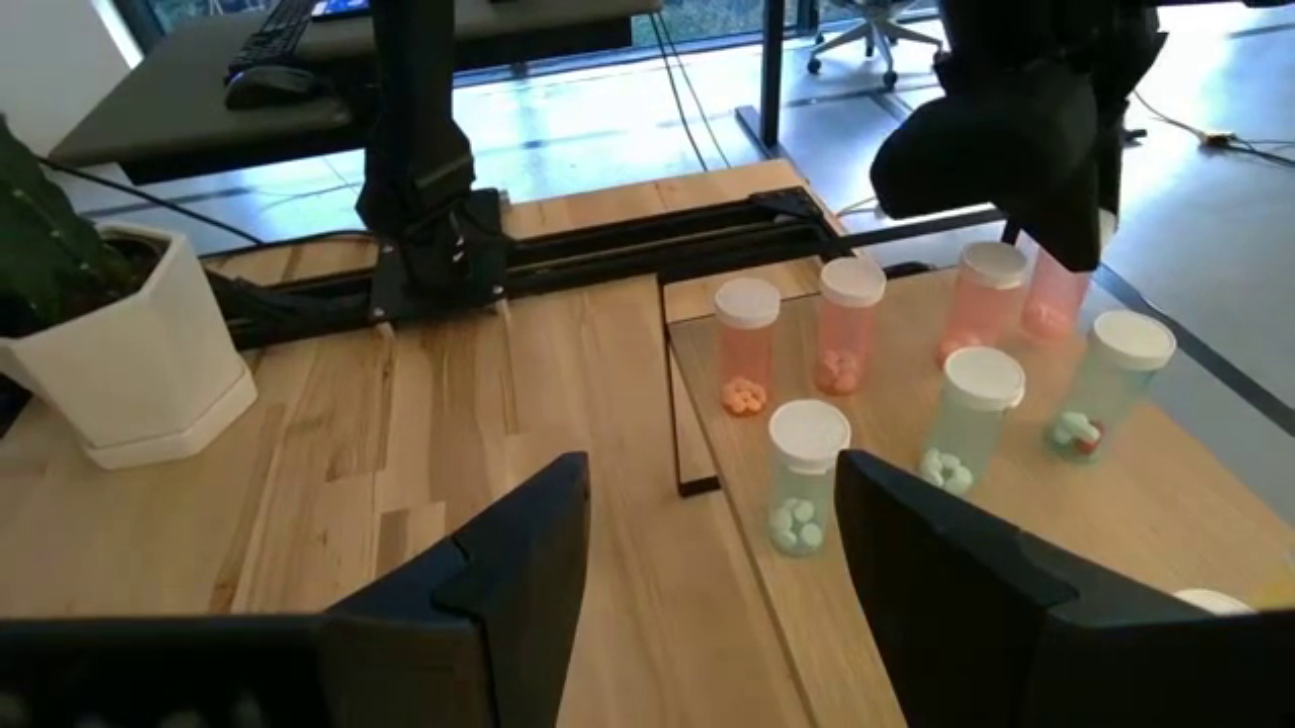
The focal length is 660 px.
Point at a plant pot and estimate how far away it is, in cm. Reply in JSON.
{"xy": [136, 371], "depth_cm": 44.8}
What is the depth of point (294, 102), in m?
0.873
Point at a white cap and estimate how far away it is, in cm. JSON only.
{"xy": [806, 423], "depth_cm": 21.5}
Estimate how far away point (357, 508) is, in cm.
45.9
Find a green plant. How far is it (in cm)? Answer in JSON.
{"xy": [69, 271], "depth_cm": 42.2}
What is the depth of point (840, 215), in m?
2.340
